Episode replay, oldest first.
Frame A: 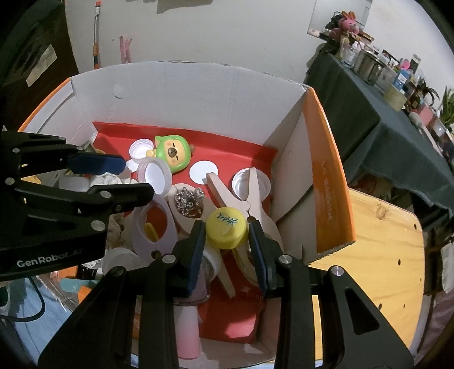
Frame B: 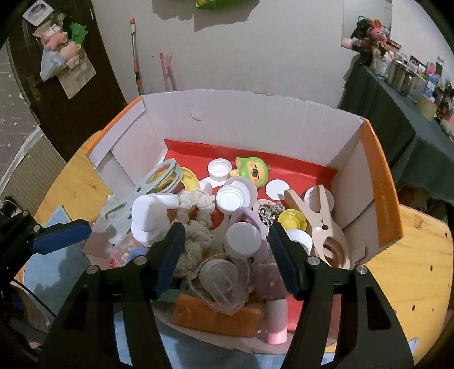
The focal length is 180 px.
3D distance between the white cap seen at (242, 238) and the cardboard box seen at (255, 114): 13.0 cm
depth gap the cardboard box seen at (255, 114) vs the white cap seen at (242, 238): 4.1 cm
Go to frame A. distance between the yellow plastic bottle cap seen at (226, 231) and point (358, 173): 50.4 cm
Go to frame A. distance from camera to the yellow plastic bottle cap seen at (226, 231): 11.1 cm
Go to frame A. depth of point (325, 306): 5.3 cm
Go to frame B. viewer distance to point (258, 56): 79.8 cm
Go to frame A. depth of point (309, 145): 11.8 cm
